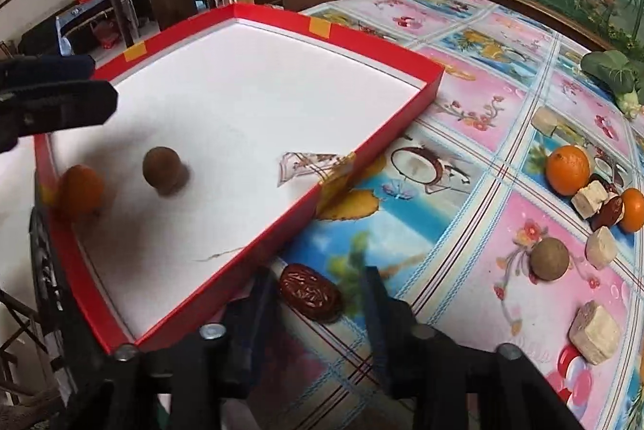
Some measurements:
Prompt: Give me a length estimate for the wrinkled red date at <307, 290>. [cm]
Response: 3 cm.

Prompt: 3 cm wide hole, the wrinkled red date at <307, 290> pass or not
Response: Yep.

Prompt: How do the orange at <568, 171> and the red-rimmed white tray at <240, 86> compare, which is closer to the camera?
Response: The orange.

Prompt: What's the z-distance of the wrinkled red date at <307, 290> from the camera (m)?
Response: 0.11 m.

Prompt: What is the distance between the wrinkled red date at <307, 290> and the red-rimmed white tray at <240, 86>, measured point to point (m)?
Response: 0.17 m.

